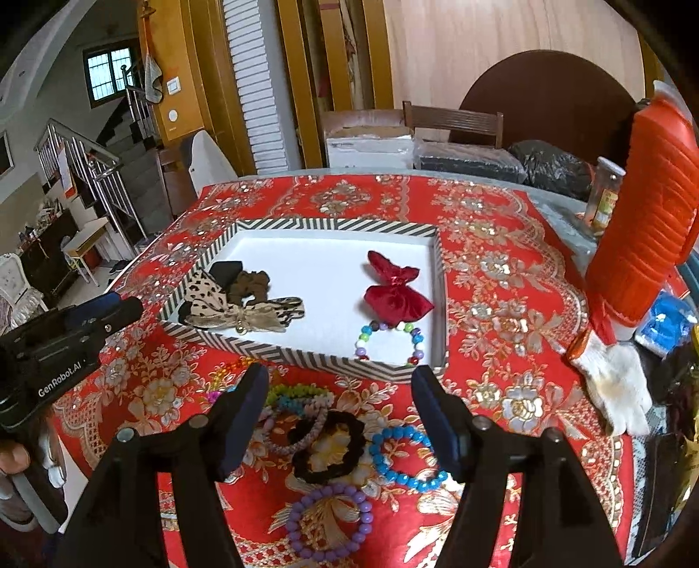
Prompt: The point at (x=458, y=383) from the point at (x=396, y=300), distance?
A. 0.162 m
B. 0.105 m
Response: B

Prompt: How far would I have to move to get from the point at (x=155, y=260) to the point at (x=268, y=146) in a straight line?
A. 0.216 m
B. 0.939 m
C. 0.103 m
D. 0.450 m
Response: B

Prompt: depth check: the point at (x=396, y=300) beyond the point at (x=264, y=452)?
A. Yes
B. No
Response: A

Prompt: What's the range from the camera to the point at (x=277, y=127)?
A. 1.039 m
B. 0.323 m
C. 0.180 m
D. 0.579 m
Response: A

